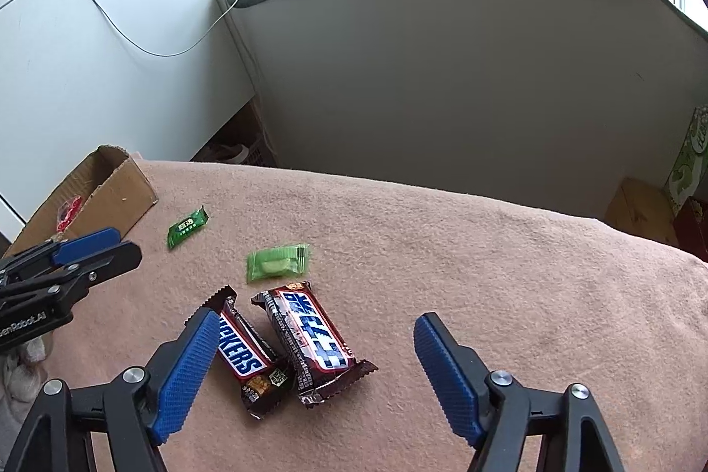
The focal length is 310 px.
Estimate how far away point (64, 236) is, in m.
0.23
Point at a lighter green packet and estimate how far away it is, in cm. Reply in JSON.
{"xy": [290, 259], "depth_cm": 20.9}
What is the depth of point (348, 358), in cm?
14.7
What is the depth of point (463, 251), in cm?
17.9
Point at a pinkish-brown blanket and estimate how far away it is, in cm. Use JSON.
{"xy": [558, 300], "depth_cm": 13.7}
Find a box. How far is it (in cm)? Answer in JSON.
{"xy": [117, 192], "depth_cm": 26.7}
